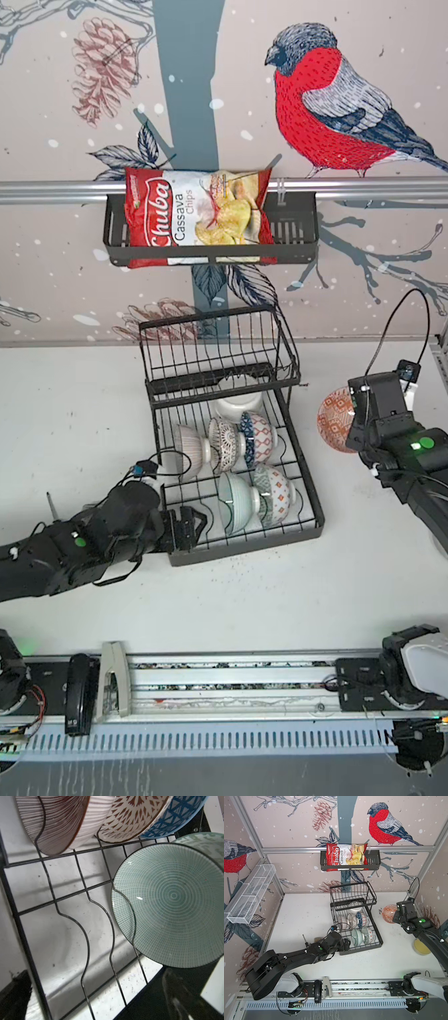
how far from the teal bowl @ (x=176, y=908) are the gripper tips right now
I need it in inches. No need to be exact. Spell it out.
Five inches.
